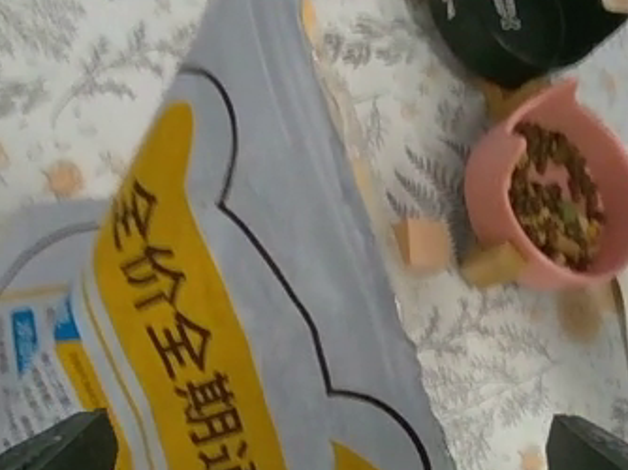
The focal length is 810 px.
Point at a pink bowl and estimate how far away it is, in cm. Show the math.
Position in the image: (553, 109)
Edges: (499, 124), (614, 275)
Span in pixels = √((614 − 499)² + (275 − 124)²) = 190 px
True span ≈ 13.0 cm
Depth = focal length × true span / span in pixels = 810 × 13.0 / 190 = 55.4 cm
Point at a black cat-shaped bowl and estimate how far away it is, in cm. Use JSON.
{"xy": [519, 15], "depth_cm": 58.0}
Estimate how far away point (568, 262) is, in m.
0.548
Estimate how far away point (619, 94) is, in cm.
65.4
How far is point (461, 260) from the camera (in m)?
0.541
